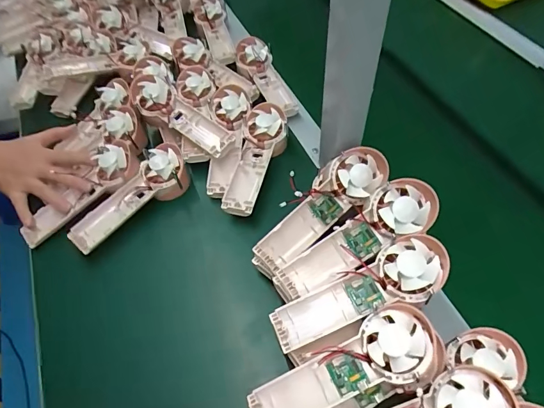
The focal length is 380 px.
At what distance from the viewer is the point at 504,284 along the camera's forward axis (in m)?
0.907

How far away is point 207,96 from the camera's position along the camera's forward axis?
0.598m

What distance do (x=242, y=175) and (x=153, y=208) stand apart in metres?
0.129

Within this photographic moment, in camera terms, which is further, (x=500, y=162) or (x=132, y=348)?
(x=500, y=162)

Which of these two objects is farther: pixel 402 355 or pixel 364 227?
pixel 364 227

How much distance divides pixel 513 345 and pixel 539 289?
668mm

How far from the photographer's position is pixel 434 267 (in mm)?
352

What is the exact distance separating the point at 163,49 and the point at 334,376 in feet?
1.946

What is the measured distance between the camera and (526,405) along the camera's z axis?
1.066 feet

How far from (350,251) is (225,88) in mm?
320

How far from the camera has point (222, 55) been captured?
0.666 m

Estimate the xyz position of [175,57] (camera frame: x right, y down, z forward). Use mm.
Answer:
(-163, -246, 635)

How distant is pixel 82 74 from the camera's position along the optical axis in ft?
2.034

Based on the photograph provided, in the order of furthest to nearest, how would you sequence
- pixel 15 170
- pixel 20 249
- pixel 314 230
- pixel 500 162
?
pixel 20 249 > pixel 500 162 > pixel 15 170 > pixel 314 230

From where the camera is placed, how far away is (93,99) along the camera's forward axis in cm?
58.6

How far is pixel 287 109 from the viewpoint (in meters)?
0.587

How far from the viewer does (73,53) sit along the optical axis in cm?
64.3

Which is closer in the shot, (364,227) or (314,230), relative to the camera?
(364,227)

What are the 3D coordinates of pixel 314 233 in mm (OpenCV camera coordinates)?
(49, 34, 439)

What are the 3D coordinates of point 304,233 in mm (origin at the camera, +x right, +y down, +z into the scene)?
(39, 35, 444)

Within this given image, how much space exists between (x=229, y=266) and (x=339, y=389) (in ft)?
0.656

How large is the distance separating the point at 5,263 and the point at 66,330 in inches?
40.90

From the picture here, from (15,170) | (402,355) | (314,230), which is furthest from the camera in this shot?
(15,170)
